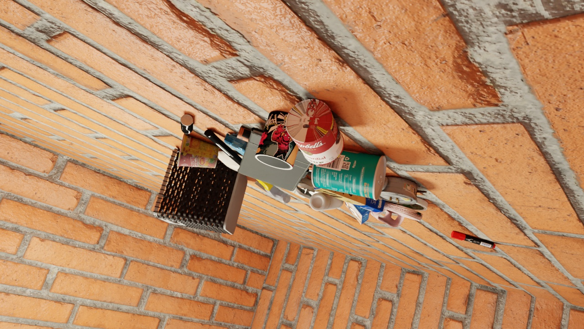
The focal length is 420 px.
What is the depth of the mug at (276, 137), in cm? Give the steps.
Endpoints: (287, 112), (270, 166)
Real size ≈ 12.1 cm
Size in pixels = √((287 − 270)² + (166 − 112)²) = 57 px
Depth = focal length × real size ÷ size in pixels = 420 × 12.1 ÷ 57 = 89.2 cm
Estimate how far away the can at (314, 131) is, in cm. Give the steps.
Endpoints: (298, 102), (329, 163)
Real size ≈ 12.8 cm
Size in pixels = √((329 − 298)² + (163 − 102)²) = 68 px
Depth = focal length × real size ÷ size in pixels = 420 × 12.8 ÷ 68 = 79.1 cm
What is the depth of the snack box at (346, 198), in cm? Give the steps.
Endpoints: (315, 190), (384, 204)
Real size ≈ 20.4 cm
Size in pixels = √((384 − 315)² + (204 − 190)²) = 70 px
Depth = focal length × real size ÷ size in pixels = 420 × 20.4 ÷ 70 = 122.4 cm
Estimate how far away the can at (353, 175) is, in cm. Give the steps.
Endpoints: (313, 165), (384, 179)
Real size ≈ 16.5 cm
Size in pixels = √((384 − 313)² + (179 − 165)²) = 72 px
Depth = focal length × real size ÷ size in pixels = 420 × 16.5 ÷ 72 = 96.2 cm
